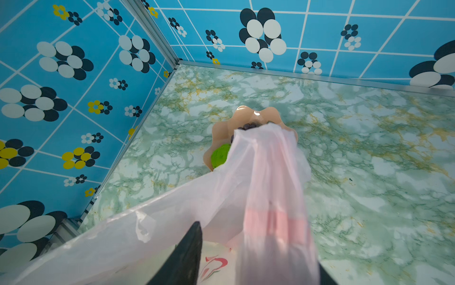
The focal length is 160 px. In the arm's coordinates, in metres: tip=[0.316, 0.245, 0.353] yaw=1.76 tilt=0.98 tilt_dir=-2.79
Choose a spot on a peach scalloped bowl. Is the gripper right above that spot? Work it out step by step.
Peach scalloped bowl: pixel (245, 115)
Where the gripper would land: (271, 228)
Offset right in the picture ≈ -0.044 m
Offset up in the picture ≈ 0.283 m
Picture right, in the arm's axes = (cos(yaw), sin(yaw)) = (cos(1.76), sin(1.76)) = (-0.188, 0.982)
Picture up, in the arm's axes = (-sin(yaw), cos(yaw)) = (-0.982, -0.188)
Move = offset right × picture right + offset up × picture up = -0.044 × (-0.188, 0.982) + 0.283 × (-0.982, -0.188) = (-0.270, -0.096) m
Goal = tip + move = (0.316, 0.245) + (-0.270, -0.096) = (0.046, 0.149) m
Distance to move = √((-0.270)² + (-0.096)²) = 0.287 m
Lined up (within 0.02 m)? 0.287 ≥ 0.02, so no
